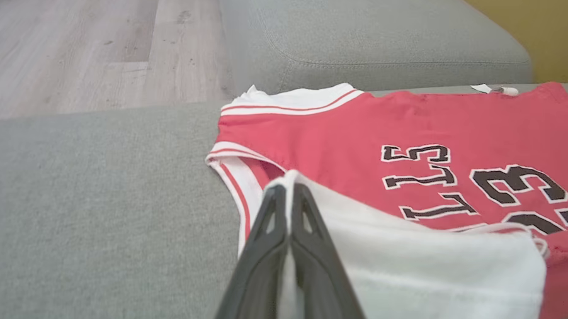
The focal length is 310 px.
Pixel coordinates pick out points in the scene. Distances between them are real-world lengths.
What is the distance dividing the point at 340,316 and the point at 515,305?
0.323ft

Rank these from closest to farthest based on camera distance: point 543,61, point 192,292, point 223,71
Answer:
point 192,292, point 543,61, point 223,71

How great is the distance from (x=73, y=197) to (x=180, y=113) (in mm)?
131

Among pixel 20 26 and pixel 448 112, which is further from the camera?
pixel 20 26

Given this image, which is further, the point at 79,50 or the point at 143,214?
the point at 79,50

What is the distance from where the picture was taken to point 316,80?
486mm

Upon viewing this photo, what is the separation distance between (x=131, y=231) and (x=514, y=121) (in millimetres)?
385

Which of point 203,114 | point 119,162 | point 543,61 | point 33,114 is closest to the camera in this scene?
point 119,162

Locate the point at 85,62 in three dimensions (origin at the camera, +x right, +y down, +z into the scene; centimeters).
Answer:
(-65.1, -31.9, 100.8)

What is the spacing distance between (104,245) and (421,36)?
1.871 feet

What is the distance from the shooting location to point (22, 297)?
0.543ft

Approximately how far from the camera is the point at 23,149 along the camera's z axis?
10.05 inches

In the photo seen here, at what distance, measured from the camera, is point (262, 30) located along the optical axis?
1.821ft

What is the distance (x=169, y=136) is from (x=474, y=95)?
1.142 ft

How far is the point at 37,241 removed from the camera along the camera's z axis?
19.1 cm

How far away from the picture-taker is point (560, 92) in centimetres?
36.5

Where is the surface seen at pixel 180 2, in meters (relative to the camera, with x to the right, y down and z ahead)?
(-0.479, -0.729, 1.431)

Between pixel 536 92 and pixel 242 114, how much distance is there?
1.230 ft

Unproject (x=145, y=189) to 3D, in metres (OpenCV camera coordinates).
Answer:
(-0.102, 0.022, 0.227)

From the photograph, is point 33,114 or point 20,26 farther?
point 20,26

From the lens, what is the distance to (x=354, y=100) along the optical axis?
331 millimetres

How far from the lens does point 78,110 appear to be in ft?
2.77

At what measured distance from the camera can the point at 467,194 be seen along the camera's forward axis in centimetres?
23.6
